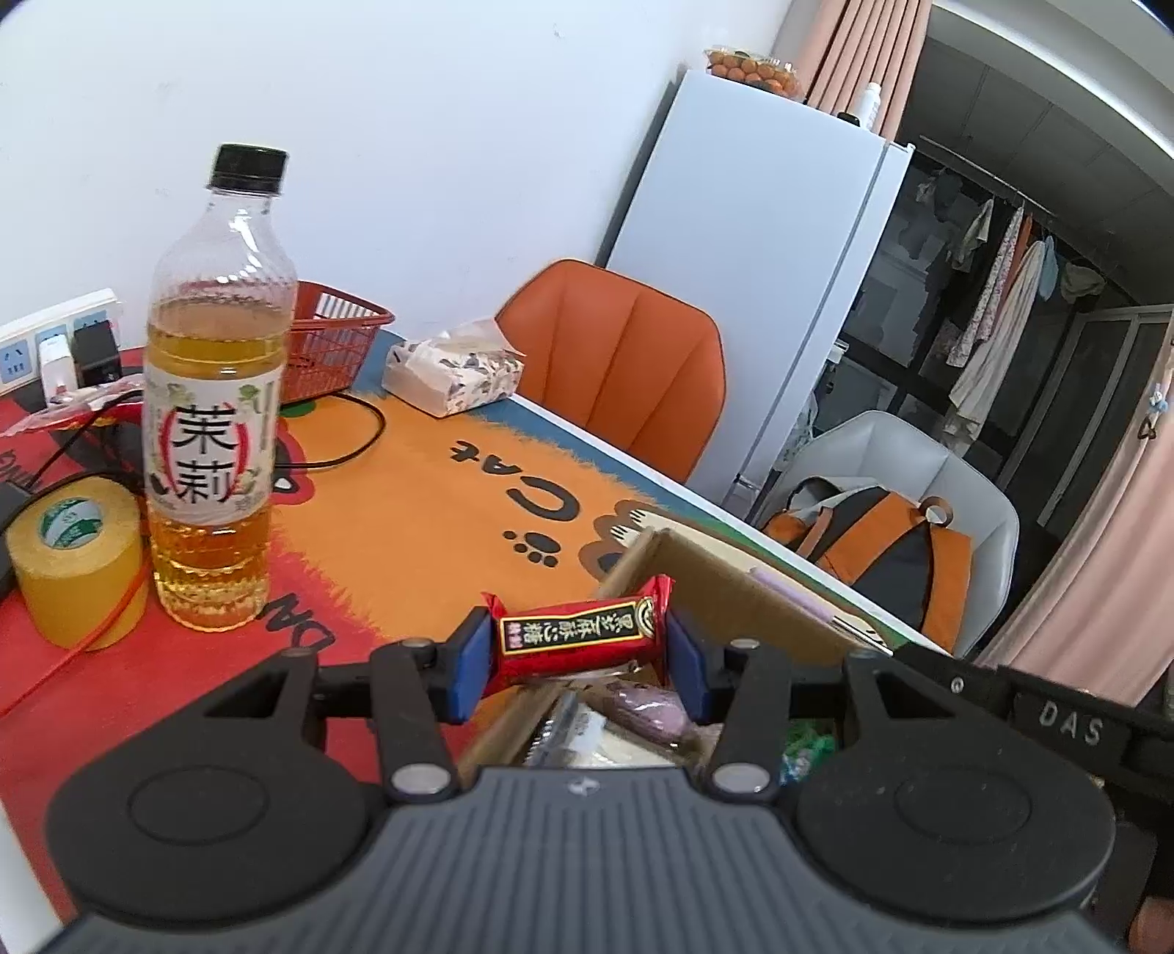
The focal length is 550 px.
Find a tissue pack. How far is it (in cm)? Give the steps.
Pixel: (456, 368)
Edge pixels: (441, 332), (464, 411)
Size in pixels = sqrt((464 - 441)^2 + (411 - 332)^2) = 82 px
Actual size ≈ 8.4 cm
Distance from the camera = focal length * actual size / size in pixels = 550 * 8.4 / 82 = 56.3 cm
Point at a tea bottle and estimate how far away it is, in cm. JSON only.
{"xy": [213, 412], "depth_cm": 17.2}
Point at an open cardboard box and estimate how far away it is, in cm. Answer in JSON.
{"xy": [705, 580], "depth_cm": 26.9}
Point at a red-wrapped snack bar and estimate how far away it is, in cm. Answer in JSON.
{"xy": [580, 635], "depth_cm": 13.7}
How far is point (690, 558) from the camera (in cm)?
26.9
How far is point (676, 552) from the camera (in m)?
0.27
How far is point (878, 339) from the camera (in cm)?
281.3
